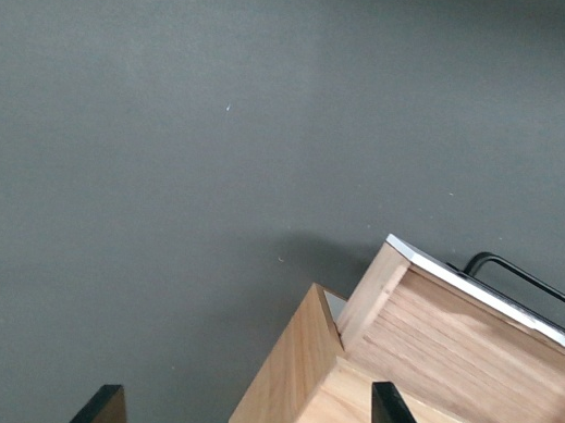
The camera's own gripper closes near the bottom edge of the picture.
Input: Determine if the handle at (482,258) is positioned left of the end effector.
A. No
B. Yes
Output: A. No
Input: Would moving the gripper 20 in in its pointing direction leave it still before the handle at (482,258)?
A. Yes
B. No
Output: B. No
